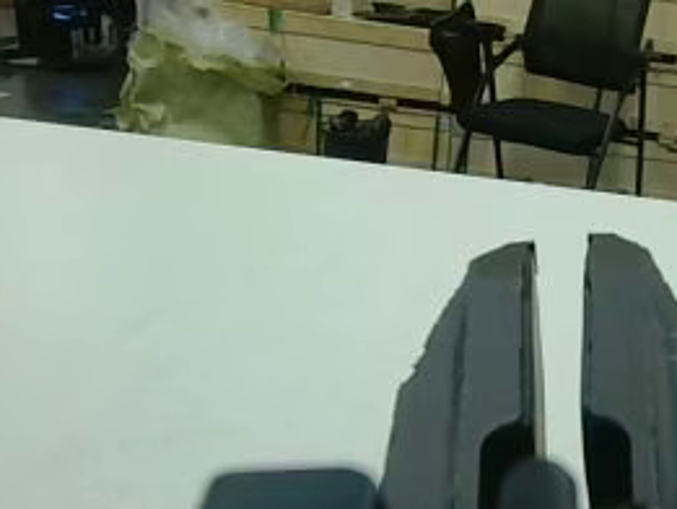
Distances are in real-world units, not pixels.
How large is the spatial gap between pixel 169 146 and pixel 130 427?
364 mm

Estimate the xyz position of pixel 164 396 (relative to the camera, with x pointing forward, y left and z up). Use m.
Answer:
(0.315, 0.062, -0.053)

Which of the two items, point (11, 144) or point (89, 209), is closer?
point (89, 209)

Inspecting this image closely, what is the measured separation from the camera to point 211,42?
2401 millimetres

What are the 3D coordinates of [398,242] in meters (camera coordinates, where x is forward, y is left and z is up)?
(0.459, -0.034, 0.007)

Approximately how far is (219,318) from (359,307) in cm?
6.2

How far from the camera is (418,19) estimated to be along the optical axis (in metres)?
2.526

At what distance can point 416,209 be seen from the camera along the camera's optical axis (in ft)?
1.694

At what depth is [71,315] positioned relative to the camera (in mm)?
376

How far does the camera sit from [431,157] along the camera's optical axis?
2545 mm

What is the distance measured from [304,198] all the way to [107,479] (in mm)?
281

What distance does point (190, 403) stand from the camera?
12.22 inches

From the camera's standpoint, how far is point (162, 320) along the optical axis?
0.372 meters

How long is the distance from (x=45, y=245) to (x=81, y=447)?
0.610ft

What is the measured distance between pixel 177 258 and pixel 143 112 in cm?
206.4

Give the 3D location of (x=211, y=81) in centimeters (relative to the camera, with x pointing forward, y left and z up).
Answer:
(237.4, 33.7, 48.2)

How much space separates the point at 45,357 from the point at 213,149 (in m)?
0.308

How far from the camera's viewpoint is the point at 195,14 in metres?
2.453

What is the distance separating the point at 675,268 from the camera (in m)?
0.425
